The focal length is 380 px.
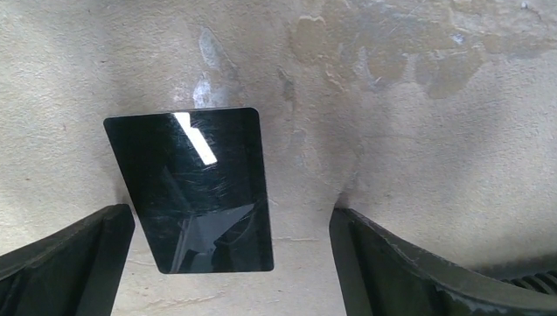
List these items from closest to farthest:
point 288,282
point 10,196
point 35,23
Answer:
point 35,23, point 10,196, point 288,282

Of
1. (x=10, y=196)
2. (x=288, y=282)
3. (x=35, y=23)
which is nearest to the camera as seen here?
(x=35, y=23)

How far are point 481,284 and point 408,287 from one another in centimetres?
1.4

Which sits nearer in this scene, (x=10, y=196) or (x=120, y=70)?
(x=120, y=70)

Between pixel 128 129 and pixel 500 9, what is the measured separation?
0.391 feet

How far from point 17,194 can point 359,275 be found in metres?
0.14

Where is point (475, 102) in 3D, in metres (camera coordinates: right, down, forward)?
(0.062, -0.018, 0.123)

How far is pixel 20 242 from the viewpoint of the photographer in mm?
161

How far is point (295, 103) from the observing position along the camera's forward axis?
12.2 centimetres

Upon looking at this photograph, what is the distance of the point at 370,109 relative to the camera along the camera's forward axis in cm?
12.4

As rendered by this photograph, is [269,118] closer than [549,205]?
Yes

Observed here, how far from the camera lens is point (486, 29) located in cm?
11.0

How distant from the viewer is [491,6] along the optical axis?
4.17 inches

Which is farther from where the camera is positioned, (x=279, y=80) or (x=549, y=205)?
(x=549, y=205)

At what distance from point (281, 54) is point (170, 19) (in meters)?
0.03

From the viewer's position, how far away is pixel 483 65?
0.380ft

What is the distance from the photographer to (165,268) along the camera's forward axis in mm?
171

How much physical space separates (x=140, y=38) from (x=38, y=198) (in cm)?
8.5

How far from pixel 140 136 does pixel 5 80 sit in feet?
0.15

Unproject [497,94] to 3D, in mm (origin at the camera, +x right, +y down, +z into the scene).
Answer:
(68, -20, 122)

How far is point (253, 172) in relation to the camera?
0.456 feet

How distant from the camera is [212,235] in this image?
0.16 metres

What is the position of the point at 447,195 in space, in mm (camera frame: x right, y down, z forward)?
(63, 14, 147)
